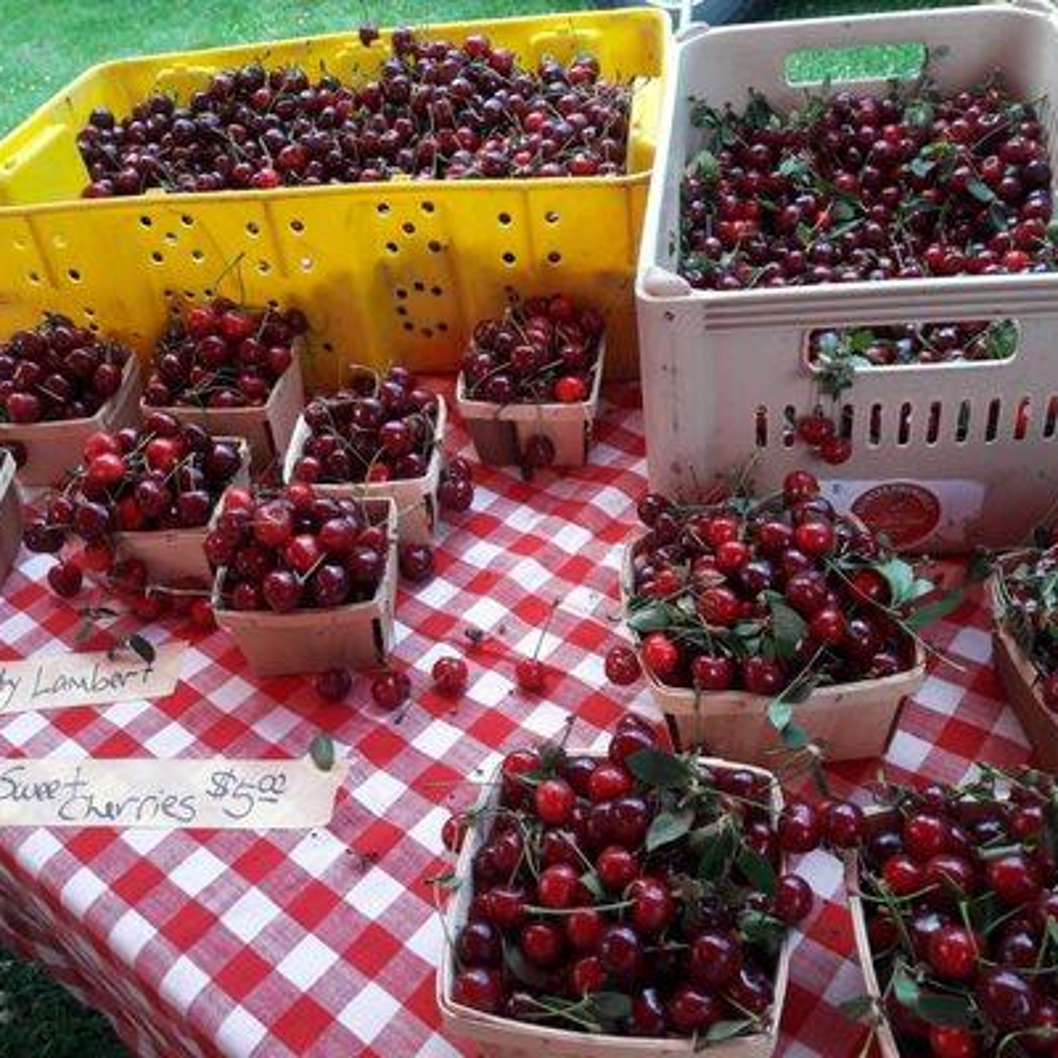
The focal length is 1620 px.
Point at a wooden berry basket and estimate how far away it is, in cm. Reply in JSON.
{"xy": [815, 715], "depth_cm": 84.9}
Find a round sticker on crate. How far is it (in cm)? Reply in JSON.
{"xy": [900, 511], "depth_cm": 97.1}
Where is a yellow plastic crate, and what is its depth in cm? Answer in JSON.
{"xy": [310, 234], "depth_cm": 112.8}
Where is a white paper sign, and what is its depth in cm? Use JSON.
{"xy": [157, 794], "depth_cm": 93.3}
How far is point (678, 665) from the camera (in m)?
0.85
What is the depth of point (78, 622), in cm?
105.4
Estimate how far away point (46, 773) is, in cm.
95.4
